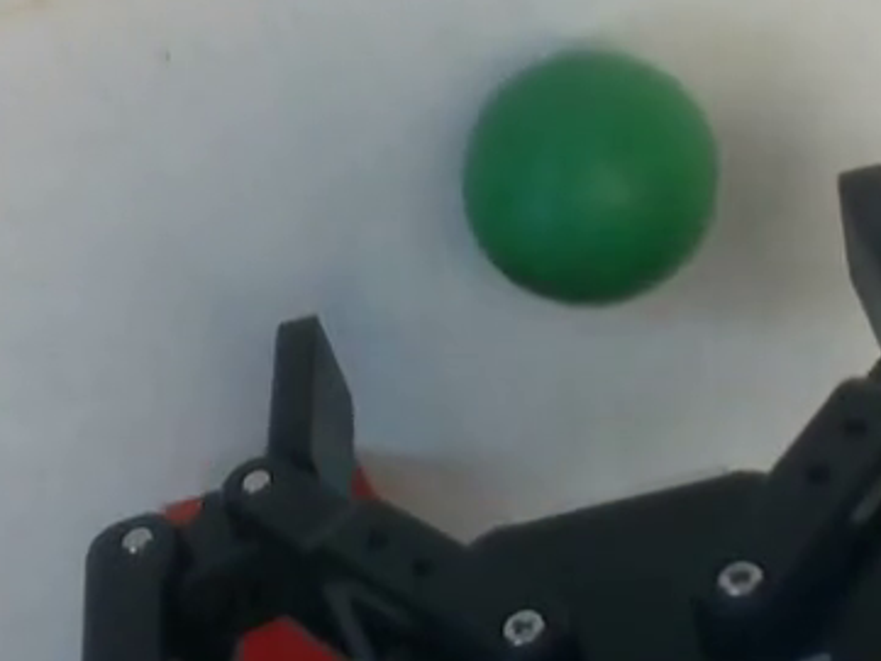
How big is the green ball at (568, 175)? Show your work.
Physical size ≈ 4.2 cm
Edge pixels: (464, 175), (716, 175)
Apparent size = 716 - 464 = 252 px
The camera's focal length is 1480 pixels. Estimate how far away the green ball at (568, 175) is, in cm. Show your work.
Distance from the camera = focal length * physical size / apparent size = 1480 * 4.2 / 252 = 24.7 cm
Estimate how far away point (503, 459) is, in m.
0.33
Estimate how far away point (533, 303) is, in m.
0.30
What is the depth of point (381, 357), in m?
0.32
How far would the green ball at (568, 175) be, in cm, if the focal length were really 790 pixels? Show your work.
Distance from the camera = focal length * physical size / apparent size = 790 * 4.2 / 252 = 13.2 cm
